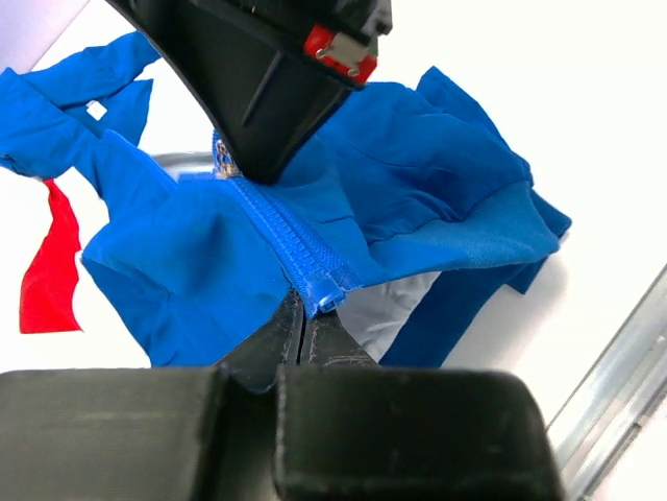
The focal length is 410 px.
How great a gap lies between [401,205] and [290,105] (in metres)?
0.15

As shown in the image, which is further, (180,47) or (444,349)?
(444,349)

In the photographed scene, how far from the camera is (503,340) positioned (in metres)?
0.31

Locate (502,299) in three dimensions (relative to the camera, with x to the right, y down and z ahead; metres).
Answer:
(0.137, 0.034, 0.315)

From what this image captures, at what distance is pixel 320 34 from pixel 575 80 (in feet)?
1.08

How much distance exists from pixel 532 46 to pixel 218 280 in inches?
13.33

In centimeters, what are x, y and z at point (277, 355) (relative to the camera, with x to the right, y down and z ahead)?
(-1.0, 2.1, 8.7)

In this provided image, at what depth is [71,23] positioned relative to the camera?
20.76 inches

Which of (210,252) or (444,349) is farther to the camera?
(444,349)

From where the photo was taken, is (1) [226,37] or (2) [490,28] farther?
(2) [490,28]

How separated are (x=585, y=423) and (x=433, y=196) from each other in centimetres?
19.0

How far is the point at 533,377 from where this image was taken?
11.69 inches

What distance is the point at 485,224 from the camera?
0.26m

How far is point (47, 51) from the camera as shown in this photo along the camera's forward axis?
0.53m

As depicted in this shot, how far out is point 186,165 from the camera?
1.325 feet

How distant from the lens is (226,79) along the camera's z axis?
0.469 feet

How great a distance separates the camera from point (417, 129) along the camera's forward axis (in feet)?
0.97
